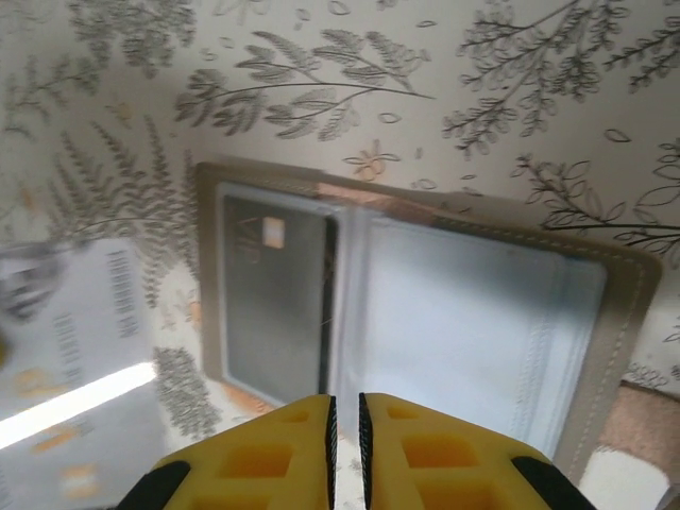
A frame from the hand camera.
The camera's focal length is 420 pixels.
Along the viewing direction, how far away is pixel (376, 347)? About 15.4 centimeters.
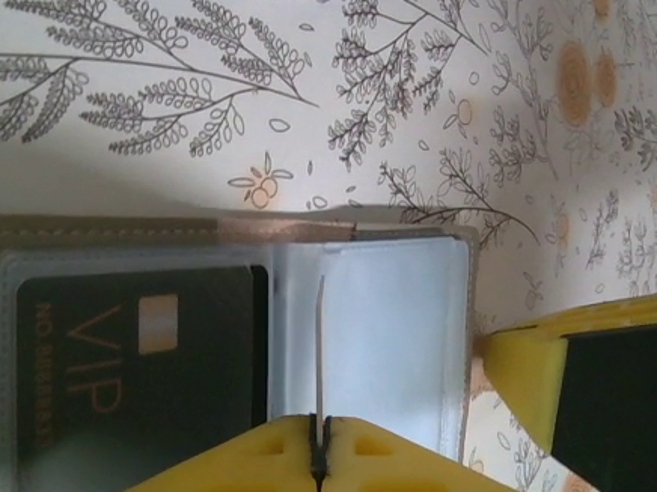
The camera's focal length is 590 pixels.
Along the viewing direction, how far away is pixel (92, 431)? About 10.5 centimeters.
